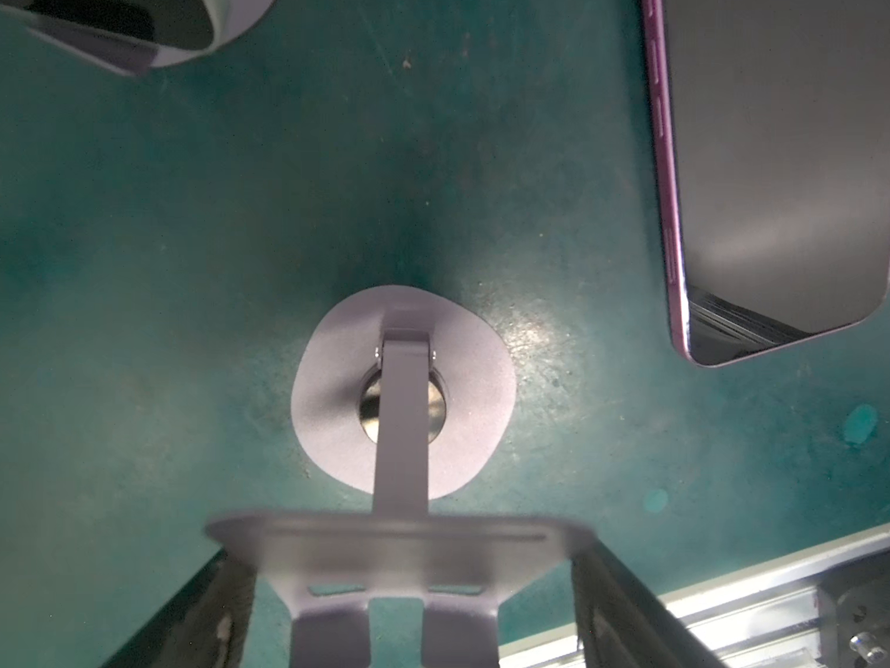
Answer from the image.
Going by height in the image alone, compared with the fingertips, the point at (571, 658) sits lower.
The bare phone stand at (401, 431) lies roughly 3.2cm from the fingertips.
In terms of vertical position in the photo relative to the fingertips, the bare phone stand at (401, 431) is further up.
